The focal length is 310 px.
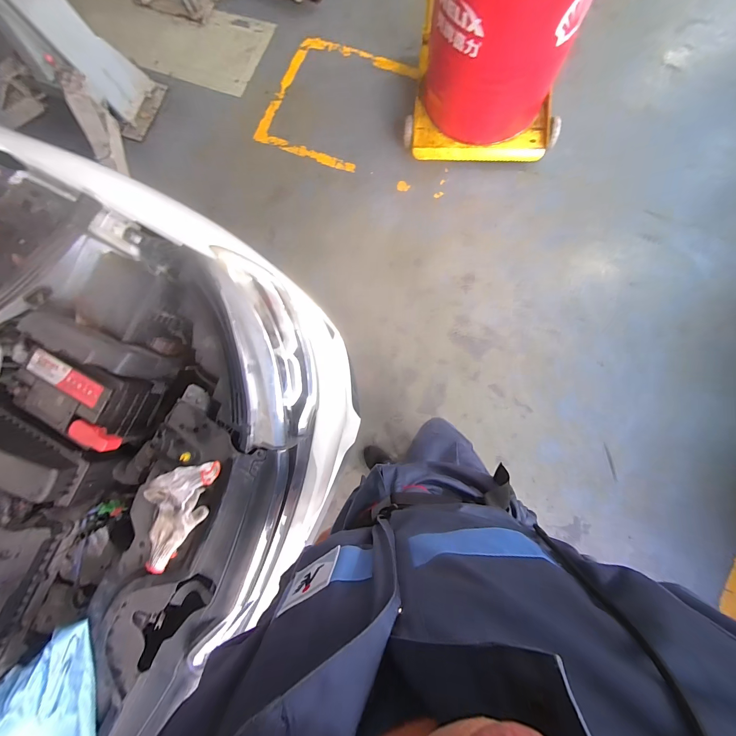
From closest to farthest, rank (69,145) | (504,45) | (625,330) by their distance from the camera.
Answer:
1. (504,45)
2. (625,330)
3. (69,145)

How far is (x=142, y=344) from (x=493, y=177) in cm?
162.8

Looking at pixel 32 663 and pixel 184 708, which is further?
pixel 32 663

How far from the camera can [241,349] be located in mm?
672

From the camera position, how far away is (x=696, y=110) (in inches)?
55.29

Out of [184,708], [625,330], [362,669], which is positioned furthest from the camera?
[625,330]

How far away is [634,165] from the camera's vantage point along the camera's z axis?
1.511 metres

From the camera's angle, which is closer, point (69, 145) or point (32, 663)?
point (32, 663)

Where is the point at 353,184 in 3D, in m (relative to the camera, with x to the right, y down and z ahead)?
(-0.070, -0.912, 1.542)

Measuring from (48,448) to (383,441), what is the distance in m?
1.083

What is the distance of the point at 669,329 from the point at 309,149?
6.098 feet

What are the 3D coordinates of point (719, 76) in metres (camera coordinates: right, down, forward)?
(1.602, -1.329, 1.414)

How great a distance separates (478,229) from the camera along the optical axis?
1.423 meters

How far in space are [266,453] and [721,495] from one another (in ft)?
5.564

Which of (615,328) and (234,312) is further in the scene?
(615,328)

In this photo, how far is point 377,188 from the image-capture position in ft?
4.969

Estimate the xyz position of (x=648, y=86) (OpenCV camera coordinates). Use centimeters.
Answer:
(132.5, -133.1, 146.5)

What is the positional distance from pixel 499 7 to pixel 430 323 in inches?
42.99

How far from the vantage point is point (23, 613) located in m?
0.712

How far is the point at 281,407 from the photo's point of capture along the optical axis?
70.1 cm

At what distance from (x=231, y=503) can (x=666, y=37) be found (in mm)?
2658

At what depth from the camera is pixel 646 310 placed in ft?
4.323

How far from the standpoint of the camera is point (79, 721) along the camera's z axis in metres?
0.611
